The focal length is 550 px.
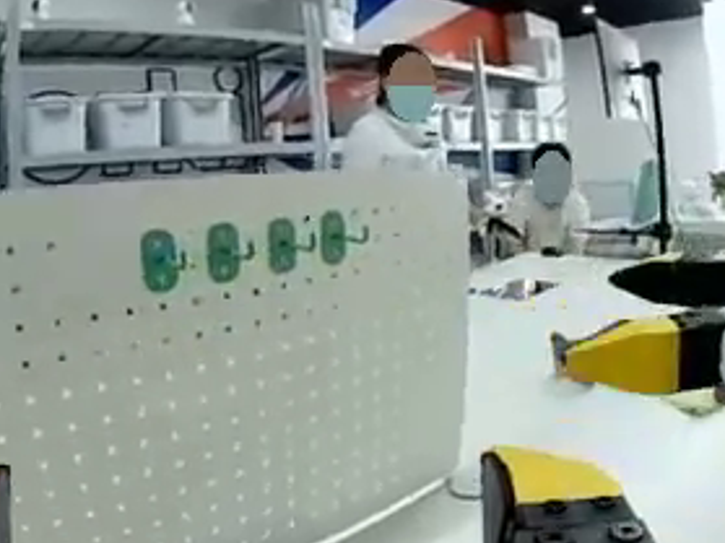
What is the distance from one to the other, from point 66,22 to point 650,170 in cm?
240.3

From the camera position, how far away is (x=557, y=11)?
5.025 metres

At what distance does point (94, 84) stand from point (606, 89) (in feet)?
7.842

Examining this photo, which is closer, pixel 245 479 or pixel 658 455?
pixel 245 479

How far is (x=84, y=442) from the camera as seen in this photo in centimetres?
33.9

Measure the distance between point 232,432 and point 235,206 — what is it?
7.13 inches

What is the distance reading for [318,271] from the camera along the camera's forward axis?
0.458 m

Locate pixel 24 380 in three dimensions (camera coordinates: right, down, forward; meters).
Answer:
(-0.215, 0.078, 0.306)

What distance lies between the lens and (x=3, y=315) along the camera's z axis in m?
0.293

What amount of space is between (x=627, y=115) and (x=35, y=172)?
2.682 meters

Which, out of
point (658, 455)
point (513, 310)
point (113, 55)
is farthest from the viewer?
point (113, 55)

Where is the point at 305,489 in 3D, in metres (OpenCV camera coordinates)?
(-0.045, 0.204, 0.484)

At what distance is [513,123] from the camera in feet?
13.155

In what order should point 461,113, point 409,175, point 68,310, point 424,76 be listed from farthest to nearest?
point 461,113
point 424,76
point 409,175
point 68,310

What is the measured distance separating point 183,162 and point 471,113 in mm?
2026

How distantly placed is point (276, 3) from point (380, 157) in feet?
5.321

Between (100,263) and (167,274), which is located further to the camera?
(167,274)

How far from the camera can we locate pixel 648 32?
5.108 metres

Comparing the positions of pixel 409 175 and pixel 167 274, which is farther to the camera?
pixel 409 175

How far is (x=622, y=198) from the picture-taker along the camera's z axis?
3770 mm

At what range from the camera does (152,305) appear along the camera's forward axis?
363 millimetres

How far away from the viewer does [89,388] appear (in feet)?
1.110

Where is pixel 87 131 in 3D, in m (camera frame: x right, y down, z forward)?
(-1.177, -0.599, 2.101)
